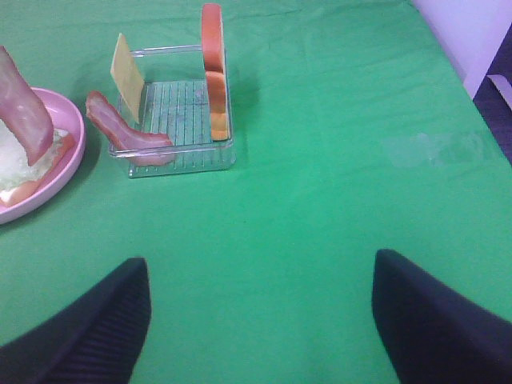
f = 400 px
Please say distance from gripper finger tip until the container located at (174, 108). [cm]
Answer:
Around 44.2 cm.
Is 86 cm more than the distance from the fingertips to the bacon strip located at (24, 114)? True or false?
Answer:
True.
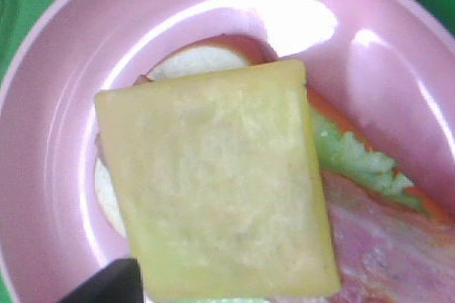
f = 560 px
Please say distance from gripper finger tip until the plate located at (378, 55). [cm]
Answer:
Around 10.9 cm.
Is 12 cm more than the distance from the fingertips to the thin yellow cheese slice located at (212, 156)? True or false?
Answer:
True.
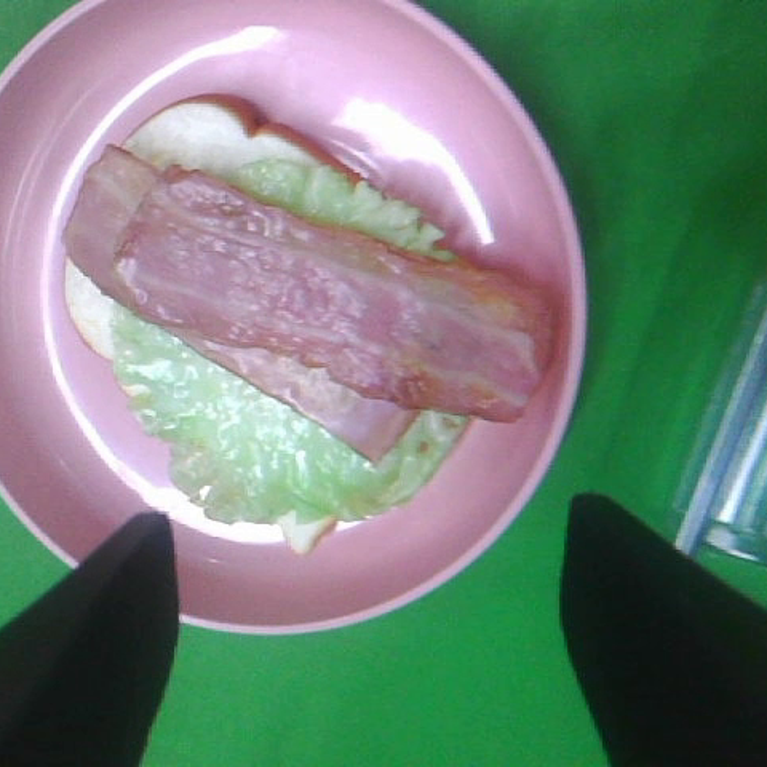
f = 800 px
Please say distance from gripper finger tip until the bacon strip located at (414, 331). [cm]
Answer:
Around 12.4 cm.
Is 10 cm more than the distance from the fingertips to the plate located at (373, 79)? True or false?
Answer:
False.
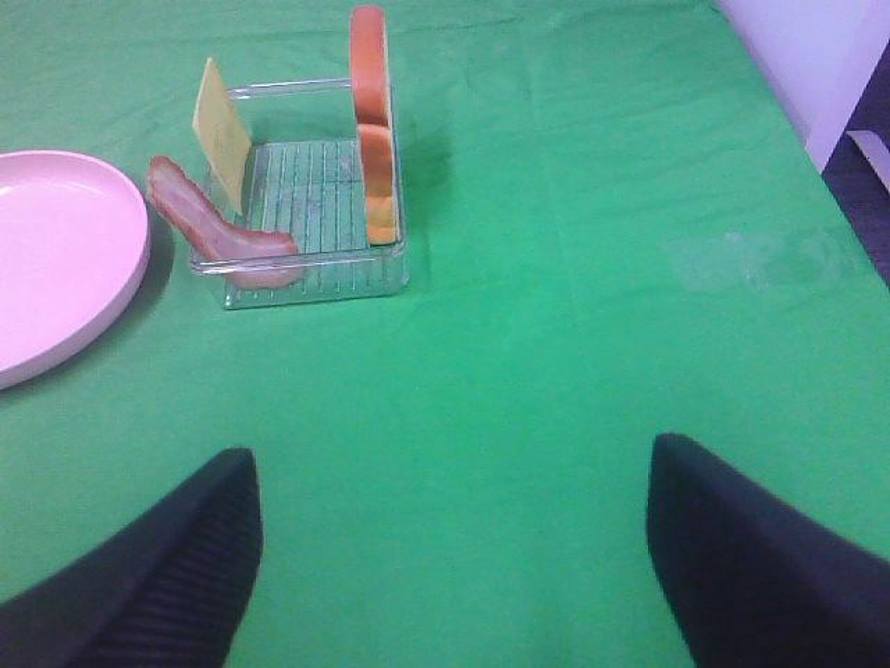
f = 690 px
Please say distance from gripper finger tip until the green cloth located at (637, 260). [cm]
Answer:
Around 38.3 cm.
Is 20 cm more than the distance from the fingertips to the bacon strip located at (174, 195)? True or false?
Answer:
False.
